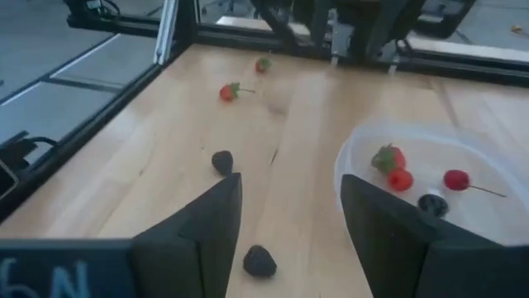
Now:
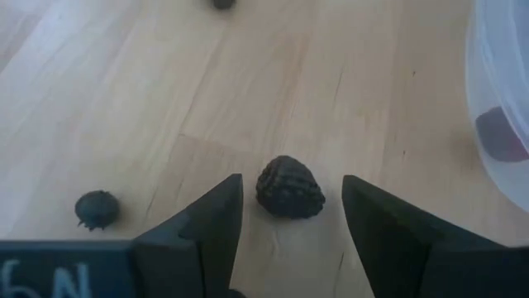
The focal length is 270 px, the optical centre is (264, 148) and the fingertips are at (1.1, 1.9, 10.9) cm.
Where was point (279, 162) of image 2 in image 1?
[253, 247]
